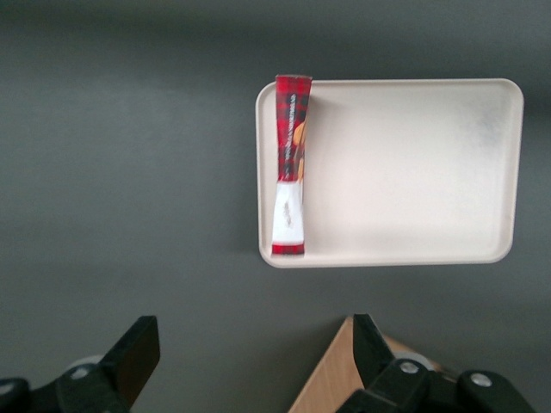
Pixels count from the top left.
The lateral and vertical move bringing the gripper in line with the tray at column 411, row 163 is twenty-one centimetres to the right and seven centimetres up.
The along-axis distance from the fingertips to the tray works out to thirty-four centimetres.
